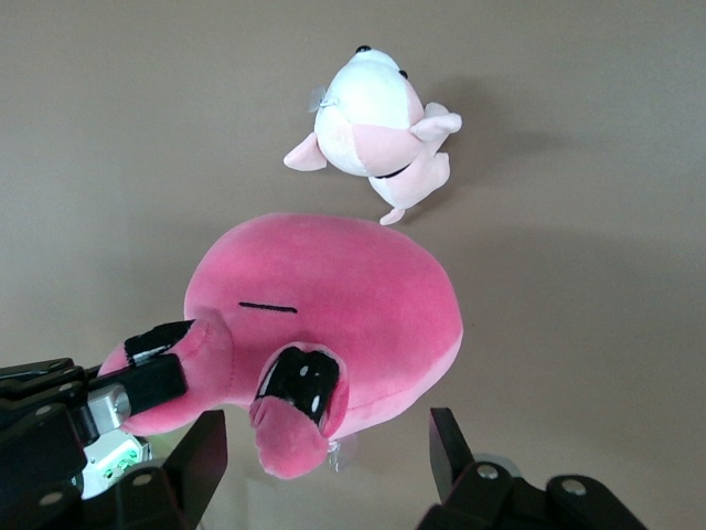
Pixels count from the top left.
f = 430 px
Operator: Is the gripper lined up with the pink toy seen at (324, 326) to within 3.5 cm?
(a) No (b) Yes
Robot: (b)
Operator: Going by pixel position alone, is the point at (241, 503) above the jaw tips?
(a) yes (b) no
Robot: (b)
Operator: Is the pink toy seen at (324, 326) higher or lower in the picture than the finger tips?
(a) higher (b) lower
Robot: (a)
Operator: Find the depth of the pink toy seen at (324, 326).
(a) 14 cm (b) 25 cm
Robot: (b)
